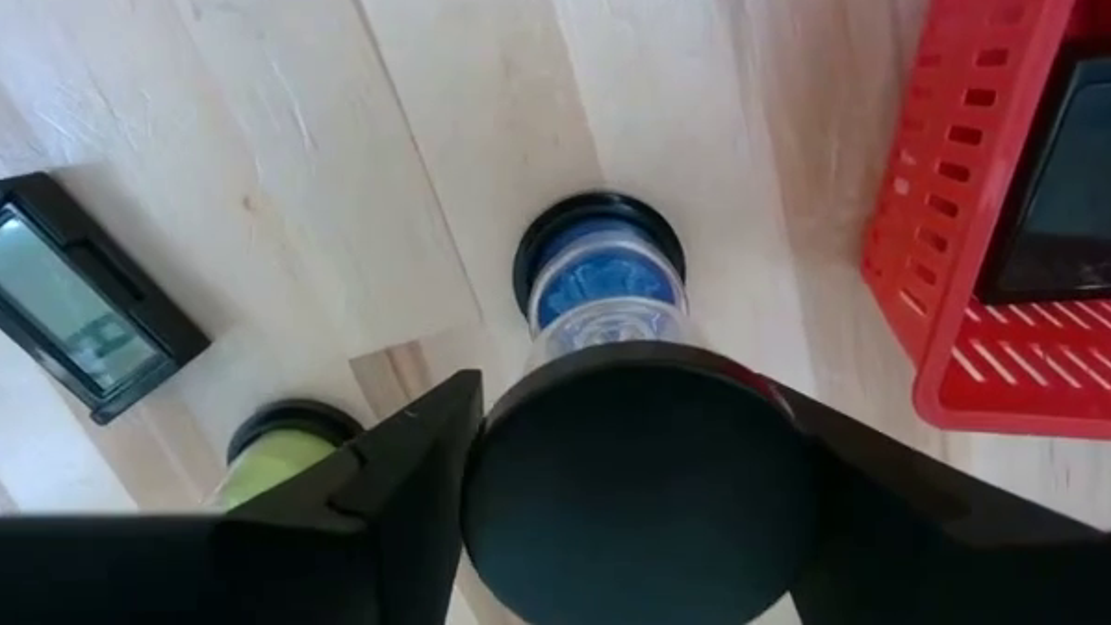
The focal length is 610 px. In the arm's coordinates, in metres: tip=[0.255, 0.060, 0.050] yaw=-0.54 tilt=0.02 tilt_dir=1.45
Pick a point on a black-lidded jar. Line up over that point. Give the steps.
Black-lidded jar: at (637, 496)
Going straight down, the gripper lands at: (612, 398)
Error right in the picture ≈ -0.001 m
Error up in the picture ≈ 0.007 m (as if seen from straight overhead; perspective puts the point's pixel below the landing spot)
Picture right, in the arm's axes = (cos(yaw), sin(yaw)) = (cos(-0.54), sin(-0.54)) = (0.858, -0.514)
Picture up, in the arm's axes = (-sin(yaw), cos(yaw)) = (0.514, 0.858)
Move = error right · picture right + error up · picture up = -0.001 · (0.858, -0.514) + 0.007 · (0.514, 0.858) = (0.003, 0.007) m
New position = tip + move = (0.255, 0.060) + (0.003, 0.007) = (0.258, 0.067) m
Distance to move = √(0.003² + 0.007²) = 0.008 m
Lined up already (within 0.02 m)? 0.008 < 0.02, so yes
